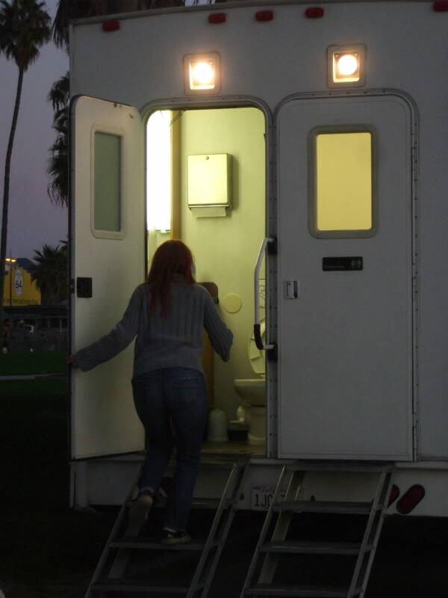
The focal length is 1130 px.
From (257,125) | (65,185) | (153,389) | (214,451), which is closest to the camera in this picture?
(153,389)

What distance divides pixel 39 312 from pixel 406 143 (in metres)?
71.5

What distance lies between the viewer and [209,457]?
6.15m

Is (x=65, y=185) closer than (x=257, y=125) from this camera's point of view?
No

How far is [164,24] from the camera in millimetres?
6180

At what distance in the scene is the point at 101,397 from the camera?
239 inches

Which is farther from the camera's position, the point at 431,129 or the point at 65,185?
the point at 65,185

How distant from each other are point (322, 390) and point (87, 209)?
1562mm

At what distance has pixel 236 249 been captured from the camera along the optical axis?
8305 millimetres

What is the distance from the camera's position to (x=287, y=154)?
591 cm

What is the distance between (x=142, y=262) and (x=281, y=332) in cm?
95

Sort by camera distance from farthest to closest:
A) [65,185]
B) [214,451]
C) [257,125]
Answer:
[65,185] → [257,125] → [214,451]

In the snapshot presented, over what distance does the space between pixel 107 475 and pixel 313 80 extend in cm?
238

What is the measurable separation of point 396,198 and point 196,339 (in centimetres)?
126

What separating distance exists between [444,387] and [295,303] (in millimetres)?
873

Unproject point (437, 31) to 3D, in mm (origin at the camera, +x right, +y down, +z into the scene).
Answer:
(1108, -1382, 5855)

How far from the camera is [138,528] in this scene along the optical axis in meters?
5.62

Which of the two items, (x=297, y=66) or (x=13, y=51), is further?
(x=13, y=51)

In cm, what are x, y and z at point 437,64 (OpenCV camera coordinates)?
(110, -121, 584)

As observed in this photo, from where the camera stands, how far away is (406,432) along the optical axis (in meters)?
5.76

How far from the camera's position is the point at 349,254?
5844 mm

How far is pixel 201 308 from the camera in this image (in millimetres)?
5820

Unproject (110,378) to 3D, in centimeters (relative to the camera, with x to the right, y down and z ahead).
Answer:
(-62, 43, 613)
